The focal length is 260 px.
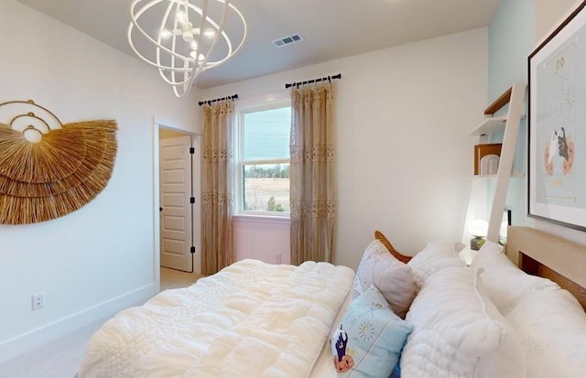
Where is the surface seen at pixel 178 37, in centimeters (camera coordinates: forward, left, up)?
(262, 116, 153)

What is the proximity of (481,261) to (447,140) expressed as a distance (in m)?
1.57

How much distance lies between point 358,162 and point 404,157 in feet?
1.58

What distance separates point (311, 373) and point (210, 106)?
11.8 ft

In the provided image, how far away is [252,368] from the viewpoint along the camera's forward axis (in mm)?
934

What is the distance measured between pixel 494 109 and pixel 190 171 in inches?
145

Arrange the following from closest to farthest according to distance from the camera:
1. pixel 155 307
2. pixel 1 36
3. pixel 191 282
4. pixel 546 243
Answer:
pixel 546 243 < pixel 155 307 < pixel 1 36 < pixel 191 282

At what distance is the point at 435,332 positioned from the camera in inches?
30.4

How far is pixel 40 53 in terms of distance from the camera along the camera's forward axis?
2.24 m

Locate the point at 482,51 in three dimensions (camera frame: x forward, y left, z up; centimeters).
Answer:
(243, -178, 129)

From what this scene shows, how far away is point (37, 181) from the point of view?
2150 mm

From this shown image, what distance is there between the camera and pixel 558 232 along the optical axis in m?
1.18

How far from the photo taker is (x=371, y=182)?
2.90m

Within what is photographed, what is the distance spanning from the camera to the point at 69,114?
243 cm

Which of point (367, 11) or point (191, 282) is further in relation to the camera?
point (191, 282)

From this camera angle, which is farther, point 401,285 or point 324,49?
point 324,49

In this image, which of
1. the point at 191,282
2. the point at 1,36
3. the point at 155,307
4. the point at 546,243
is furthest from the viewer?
the point at 191,282

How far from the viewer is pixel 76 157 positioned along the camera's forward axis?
2418mm

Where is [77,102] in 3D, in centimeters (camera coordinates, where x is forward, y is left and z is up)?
(250, 208, 83)

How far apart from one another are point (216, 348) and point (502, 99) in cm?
226

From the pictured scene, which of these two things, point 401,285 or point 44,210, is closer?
point 401,285

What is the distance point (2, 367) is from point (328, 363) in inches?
101

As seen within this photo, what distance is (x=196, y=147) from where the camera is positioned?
12.8 feet
